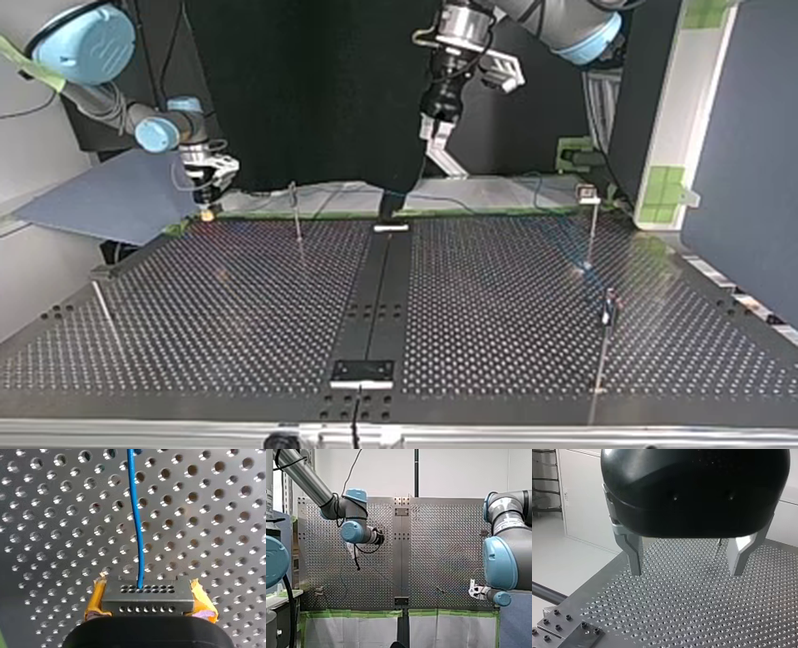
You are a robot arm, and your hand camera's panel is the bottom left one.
What distance is the perforated table at (235, 532) from the camera at (centimeters)?
It's 21 centimeters away.
Depth reading at the point at (69, 608) (centimeters)?
Its depth is about 26 centimeters.
If I'm looking through this camera, how far away is the point at (14, 583) (centimeters)?
Maybe 26 centimeters.
The point at (34, 544) — depth (centimeters)?
Looks like 24 centimeters.
The point at (14, 532) is how far from the camera (centimeters)?
The camera is 23 centimeters from the point at (14, 532).
In this picture, how far from the camera is the point at (92, 575) (centimeters)?
About 24 centimeters.
What's the range from the camera to the point at (38, 533) (centimeters)?
Approximately 23 centimeters.
